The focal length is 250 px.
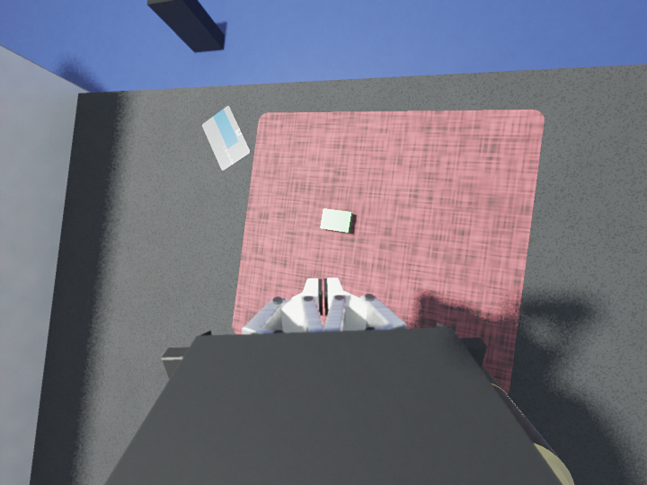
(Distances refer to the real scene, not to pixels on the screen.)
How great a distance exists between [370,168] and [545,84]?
0.207 m

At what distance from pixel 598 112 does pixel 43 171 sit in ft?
2.615

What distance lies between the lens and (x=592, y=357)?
260 mm

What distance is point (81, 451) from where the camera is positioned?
43.9cm

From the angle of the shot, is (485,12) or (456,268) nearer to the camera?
(456,268)

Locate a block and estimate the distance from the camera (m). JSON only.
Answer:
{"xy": [336, 220], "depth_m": 0.320}

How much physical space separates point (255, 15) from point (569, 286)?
169.4 centimetres

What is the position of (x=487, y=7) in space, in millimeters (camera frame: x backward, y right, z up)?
(-1010, 659, 945)

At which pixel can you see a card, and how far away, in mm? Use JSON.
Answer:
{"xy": [226, 138], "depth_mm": 383}

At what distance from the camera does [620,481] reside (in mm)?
251

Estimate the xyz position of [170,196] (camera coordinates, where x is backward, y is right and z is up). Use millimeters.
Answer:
(-407, -248, 75)

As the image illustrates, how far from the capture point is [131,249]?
1.393 feet

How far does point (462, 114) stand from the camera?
0.299 m

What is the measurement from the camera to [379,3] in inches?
44.21

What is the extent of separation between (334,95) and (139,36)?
74.32 inches

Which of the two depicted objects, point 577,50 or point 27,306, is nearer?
point 27,306

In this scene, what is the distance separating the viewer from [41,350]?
464 mm

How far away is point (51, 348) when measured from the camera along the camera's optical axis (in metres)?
0.466

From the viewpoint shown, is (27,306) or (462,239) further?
(27,306)
